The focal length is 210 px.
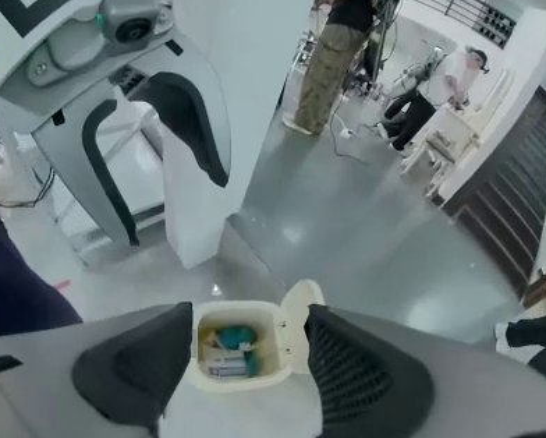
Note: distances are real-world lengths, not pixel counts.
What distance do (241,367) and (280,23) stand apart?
1016 millimetres

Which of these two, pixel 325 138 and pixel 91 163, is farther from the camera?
pixel 325 138

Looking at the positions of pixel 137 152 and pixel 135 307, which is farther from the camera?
pixel 137 152

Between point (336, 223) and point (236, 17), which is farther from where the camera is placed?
point (336, 223)

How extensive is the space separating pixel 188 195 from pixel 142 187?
472mm

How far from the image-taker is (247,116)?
54.2 cm

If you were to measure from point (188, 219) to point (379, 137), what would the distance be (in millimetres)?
2752

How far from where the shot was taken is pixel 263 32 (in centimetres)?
37.3

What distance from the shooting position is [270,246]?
0.840 metres

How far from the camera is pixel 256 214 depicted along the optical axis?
3.027 ft

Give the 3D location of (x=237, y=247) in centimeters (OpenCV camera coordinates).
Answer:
(-14.7, 12.1, 86.9)

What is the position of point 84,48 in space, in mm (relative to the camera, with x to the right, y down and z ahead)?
(-88, -80, 57)

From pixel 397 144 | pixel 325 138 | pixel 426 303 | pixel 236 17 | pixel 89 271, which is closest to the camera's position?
pixel 236 17

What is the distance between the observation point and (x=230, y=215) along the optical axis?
86.0 cm

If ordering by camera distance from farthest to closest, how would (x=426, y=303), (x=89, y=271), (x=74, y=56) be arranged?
1. (x=426, y=303)
2. (x=89, y=271)
3. (x=74, y=56)

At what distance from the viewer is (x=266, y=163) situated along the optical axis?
1.214m

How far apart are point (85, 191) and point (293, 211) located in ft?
3.149

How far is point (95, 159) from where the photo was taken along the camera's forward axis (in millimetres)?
84

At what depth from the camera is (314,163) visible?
4.627 ft

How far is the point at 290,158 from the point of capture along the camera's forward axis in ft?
4.428

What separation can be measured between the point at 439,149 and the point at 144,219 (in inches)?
90.71

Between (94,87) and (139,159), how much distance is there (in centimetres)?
117.7

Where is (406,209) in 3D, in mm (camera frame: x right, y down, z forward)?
(1015, -52, 1488)
